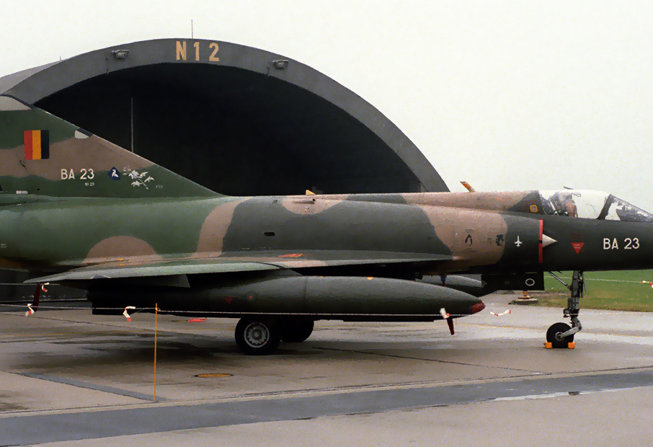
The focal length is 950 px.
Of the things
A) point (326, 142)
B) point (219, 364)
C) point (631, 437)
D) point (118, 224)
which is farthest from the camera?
point (326, 142)

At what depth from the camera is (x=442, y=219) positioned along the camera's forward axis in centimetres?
1548

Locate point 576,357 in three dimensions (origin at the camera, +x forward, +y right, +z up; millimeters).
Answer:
(13620, 3658, -1964)

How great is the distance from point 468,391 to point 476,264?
5337mm

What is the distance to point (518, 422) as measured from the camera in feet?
26.8

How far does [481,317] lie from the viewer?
2288 centimetres

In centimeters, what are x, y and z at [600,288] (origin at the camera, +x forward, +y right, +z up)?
(3622, 1065, -252)

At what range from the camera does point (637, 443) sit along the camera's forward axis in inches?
280

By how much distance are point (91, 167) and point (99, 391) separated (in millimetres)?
6516

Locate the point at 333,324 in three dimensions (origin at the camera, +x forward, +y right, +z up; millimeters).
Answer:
(22154, 163, -2344)

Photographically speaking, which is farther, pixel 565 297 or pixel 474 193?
pixel 565 297

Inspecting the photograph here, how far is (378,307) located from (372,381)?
86.2 inches

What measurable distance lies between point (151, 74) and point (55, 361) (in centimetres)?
1570

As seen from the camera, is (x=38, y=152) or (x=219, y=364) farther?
(x=38, y=152)

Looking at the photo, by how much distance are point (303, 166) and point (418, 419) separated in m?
24.4

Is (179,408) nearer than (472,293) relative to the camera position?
Yes

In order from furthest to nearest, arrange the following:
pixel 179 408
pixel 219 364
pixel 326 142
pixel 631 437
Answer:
pixel 326 142
pixel 219 364
pixel 179 408
pixel 631 437

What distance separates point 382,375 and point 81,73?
14.7m

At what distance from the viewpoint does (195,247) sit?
1595 centimetres

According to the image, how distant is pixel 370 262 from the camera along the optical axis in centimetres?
1516

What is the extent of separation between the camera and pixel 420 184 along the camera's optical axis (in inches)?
1121

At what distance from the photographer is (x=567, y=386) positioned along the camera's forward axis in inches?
416

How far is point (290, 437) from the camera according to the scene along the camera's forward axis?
304 inches
